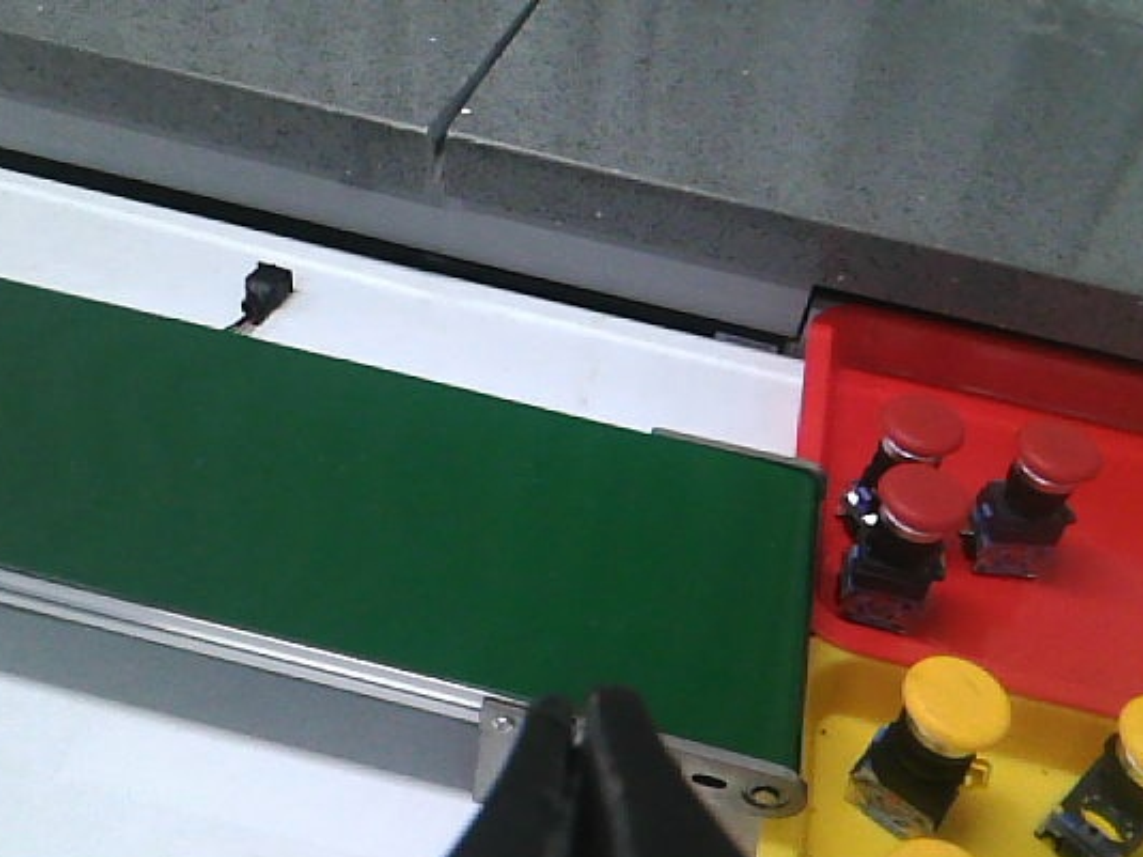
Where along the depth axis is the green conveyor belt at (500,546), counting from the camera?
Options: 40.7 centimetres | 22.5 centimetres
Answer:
40.7 centimetres
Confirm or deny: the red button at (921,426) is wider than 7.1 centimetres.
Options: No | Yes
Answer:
No
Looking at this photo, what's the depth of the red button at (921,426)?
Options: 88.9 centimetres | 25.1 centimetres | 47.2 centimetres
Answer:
47.2 centimetres
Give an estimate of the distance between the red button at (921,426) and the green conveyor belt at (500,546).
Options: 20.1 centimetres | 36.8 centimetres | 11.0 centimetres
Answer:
20.1 centimetres
